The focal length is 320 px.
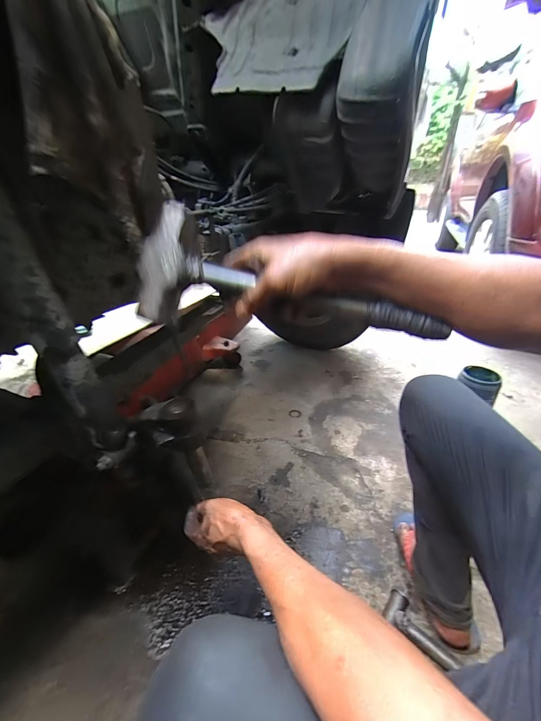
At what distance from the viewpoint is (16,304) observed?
35.5cm

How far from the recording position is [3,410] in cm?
49.5

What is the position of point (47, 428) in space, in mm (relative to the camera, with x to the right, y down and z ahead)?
(-375, 115, 536)

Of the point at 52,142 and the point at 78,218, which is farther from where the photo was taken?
the point at 78,218

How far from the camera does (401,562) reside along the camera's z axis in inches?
28.95

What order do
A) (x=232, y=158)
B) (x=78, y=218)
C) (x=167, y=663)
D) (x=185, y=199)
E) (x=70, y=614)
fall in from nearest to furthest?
(x=167, y=663) < (x=78, y=218) < (x=70, y=614) < (x=232, y=158) < (x=185, y=199)

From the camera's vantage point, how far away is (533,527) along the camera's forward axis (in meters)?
0.40

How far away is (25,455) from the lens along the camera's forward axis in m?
0.51

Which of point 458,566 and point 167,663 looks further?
point 458,566

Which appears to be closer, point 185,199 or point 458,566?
point 458,566

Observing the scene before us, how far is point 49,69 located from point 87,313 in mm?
339

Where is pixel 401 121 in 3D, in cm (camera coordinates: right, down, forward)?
(21.6, -39.6, 52.6)

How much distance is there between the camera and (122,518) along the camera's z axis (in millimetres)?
676

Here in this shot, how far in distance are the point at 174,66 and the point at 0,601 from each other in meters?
1.32

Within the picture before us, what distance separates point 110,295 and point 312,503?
712 mm

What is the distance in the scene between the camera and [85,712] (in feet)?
1.73

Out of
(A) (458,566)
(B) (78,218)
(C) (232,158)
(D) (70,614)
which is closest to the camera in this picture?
(B) (78,218)

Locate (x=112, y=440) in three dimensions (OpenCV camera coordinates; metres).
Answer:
(-0.225, 0.113, 0.453)

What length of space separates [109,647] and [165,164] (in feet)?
4.12

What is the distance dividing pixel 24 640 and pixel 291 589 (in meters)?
0.67

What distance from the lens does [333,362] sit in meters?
1.49

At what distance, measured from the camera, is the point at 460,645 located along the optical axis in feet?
1.89

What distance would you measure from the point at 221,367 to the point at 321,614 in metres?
1.27
